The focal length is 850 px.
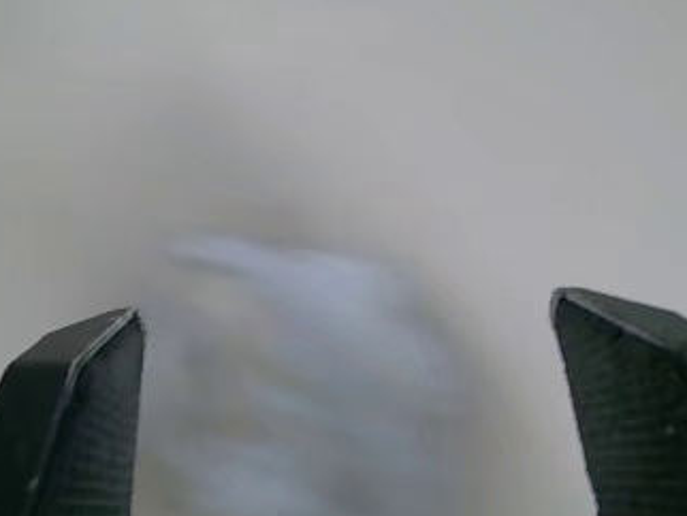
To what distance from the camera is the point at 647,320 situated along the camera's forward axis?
0.086 m

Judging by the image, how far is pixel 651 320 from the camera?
0.086 metres

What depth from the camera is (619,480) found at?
8.4 cm

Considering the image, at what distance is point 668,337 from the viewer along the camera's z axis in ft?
0.259

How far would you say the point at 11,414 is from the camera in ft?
0.221

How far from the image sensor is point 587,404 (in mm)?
93

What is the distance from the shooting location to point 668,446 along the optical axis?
2.93 inches

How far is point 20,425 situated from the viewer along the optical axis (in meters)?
0.066
